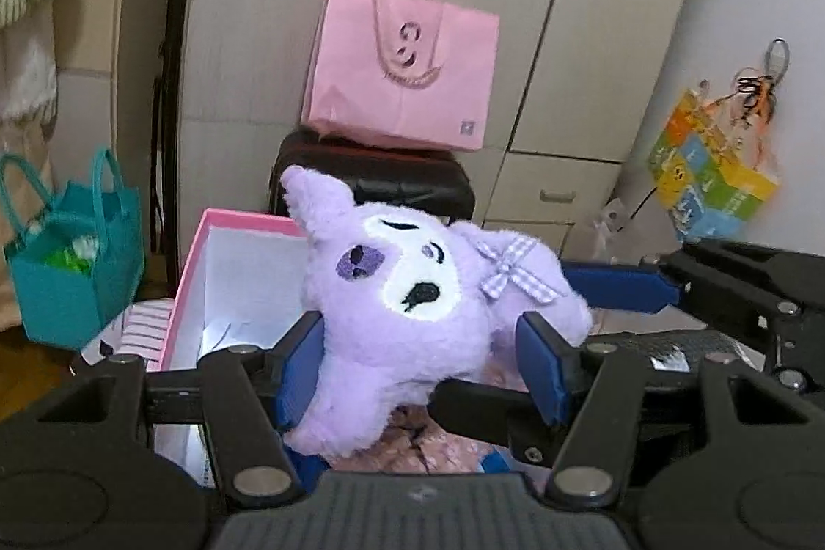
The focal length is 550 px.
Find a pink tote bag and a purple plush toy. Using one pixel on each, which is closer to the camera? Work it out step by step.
Pink tote bag: pixel (402, 68), depth ≈ 92.3 cm
Purple plush toy: pixel (394, 284), depth ≈ 15.4 cm
Depths: 15.4 < 92.3
Closer: purple plush toy
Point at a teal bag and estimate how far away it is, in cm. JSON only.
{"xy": [67, 306], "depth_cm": 76.4}
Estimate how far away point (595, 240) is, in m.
1.282
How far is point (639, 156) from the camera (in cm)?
128.2
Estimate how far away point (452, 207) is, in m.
0.960
